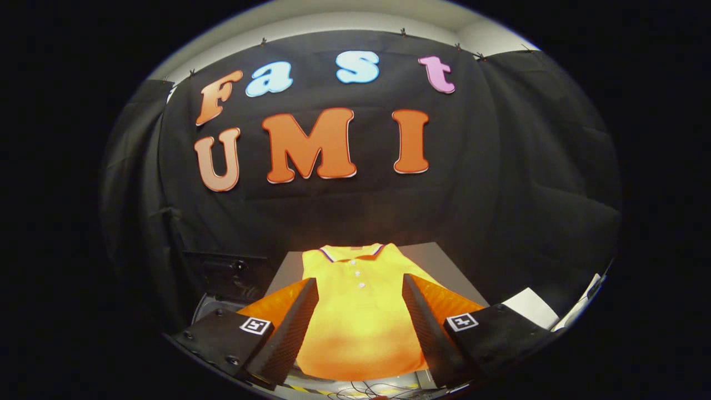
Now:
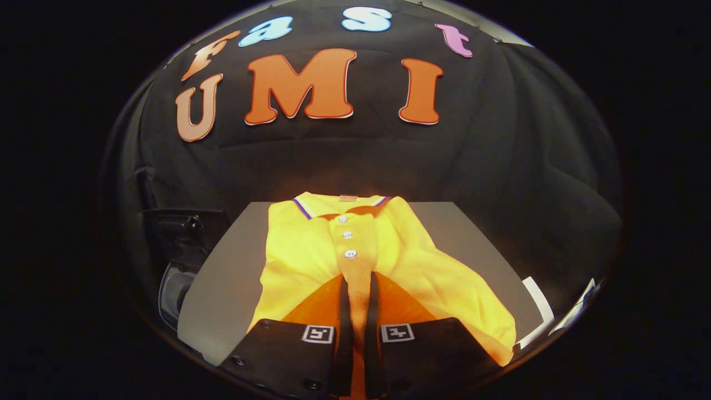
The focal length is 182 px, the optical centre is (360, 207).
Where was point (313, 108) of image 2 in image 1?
[323, 169]
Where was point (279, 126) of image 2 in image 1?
[297, 185]
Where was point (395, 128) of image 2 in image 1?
[392, 179]
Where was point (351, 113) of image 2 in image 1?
[355, 172]
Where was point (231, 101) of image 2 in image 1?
[251, 158]
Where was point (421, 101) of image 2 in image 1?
[412, 152]
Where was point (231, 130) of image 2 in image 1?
[254, 185]
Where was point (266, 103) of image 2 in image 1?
[284, 164]
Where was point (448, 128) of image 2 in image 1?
[437, 172]
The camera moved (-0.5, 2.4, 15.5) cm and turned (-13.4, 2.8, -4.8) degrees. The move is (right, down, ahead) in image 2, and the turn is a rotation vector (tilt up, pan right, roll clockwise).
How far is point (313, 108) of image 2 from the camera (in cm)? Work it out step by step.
Same point in image 1: (323, 169)
Lens distortion: too large to triangulate
Depth by eye ~ 53.6 cm
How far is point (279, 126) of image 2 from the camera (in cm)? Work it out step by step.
Same point in image 1: (297, 185)
Lens distortion: too large to triangulate
Depth by eye ~ 55.2 cm
